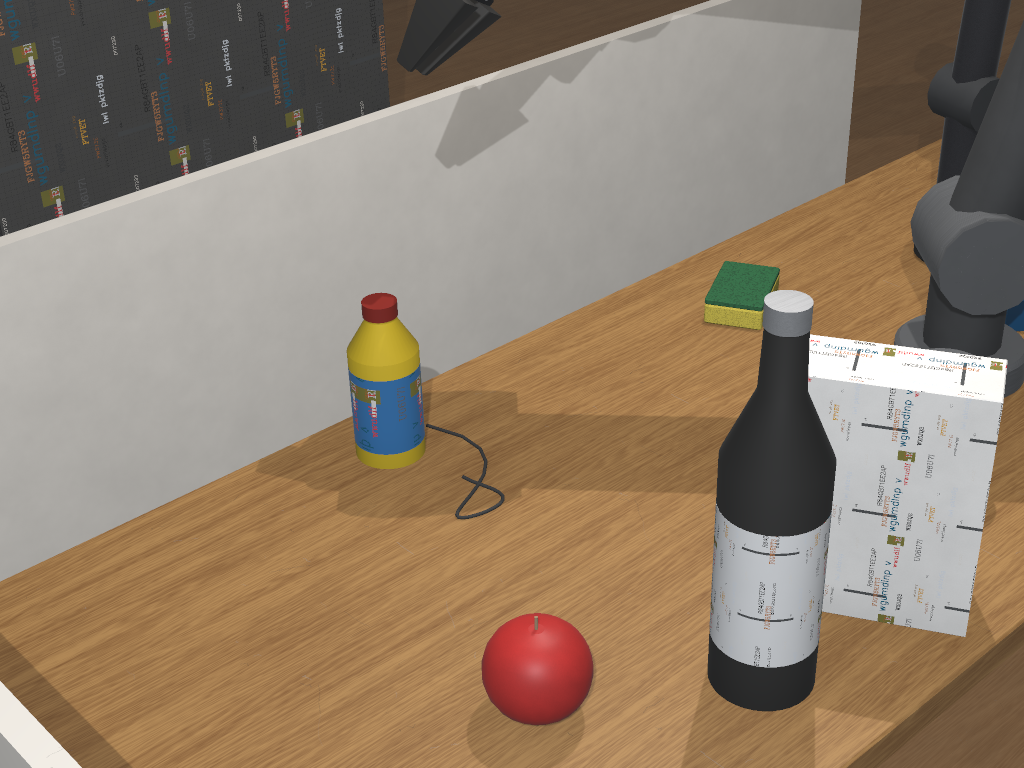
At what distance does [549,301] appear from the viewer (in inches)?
77.79

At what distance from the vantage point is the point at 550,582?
1195mm

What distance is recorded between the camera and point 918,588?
1118 mm

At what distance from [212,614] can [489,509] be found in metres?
0.244

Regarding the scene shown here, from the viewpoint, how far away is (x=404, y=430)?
1320 millimetres

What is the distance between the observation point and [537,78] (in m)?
1.813

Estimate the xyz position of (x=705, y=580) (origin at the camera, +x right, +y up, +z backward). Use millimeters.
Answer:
(150, -152, -1192)

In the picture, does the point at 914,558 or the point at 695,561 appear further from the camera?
the point at 695,561

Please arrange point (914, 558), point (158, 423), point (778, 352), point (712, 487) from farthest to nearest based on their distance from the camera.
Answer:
1. point (158, 423)
2. point (712, 487)
3. point (914, 558)
4. point (778, 352)

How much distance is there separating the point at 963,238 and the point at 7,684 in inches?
33.56

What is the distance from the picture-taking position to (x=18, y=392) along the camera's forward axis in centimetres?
148.9

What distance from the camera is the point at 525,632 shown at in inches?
40.81

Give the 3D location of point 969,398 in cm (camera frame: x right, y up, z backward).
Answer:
(30.6, -1.0, -102.9)

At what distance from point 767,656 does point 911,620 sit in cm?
15.3

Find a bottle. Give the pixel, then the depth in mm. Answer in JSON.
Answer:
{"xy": [385, 387], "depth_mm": 1293}

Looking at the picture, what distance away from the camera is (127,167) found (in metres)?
2.924

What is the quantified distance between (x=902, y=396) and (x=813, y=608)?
15.6 cm

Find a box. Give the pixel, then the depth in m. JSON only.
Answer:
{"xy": [906, 477], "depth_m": 1.074}

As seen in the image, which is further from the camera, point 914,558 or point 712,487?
point 712,487
